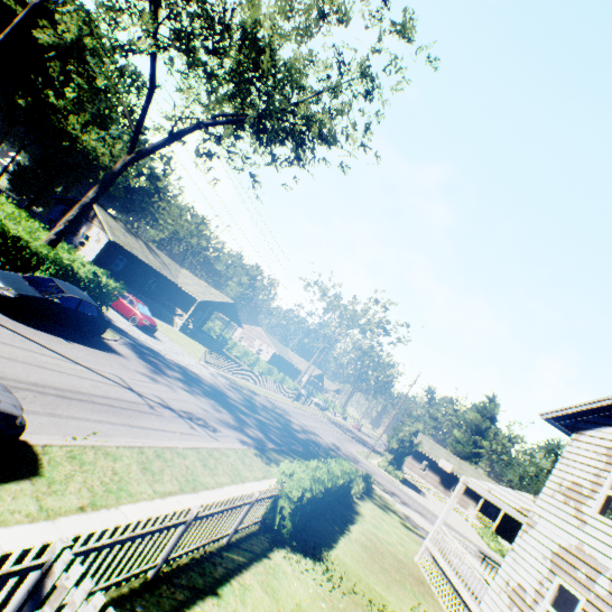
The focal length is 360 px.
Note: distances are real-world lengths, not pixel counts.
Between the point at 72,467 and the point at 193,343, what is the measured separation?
34.1 metres

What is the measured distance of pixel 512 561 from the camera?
1073 cm

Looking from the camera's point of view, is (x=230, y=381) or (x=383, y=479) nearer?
(x=230, y=381)

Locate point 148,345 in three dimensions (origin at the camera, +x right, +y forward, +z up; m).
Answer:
(-9.97, 23.15, -2.63)

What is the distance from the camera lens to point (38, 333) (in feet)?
43.7

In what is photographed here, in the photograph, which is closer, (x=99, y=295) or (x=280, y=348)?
(x=99, y=295)

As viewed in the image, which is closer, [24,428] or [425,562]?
[24,428]

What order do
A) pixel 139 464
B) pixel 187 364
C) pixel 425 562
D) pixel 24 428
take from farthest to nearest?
pixel 187 364
pixel 425 562
pixel 139 464
pixel 24 428

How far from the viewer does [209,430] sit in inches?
584

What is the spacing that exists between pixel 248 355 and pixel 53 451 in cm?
5087

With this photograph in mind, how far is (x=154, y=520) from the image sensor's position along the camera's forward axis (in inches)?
200

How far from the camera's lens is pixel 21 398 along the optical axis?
8.57 metres

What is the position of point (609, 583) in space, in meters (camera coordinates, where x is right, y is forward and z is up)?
(7.26, 7.89, -6.66)

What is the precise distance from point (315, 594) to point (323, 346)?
4933 centimetres

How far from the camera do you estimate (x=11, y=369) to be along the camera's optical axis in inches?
377

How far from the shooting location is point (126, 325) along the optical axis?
25286 millimetres

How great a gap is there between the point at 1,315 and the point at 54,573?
1231 centimetres

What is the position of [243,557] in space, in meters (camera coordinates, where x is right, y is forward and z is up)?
(-1.40, 7.82, -5.71)

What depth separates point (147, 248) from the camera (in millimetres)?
43935

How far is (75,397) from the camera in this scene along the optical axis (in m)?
10.3

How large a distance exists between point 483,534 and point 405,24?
154 feet

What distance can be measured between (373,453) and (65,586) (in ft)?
179

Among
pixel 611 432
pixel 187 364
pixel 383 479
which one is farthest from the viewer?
pixel 383 479
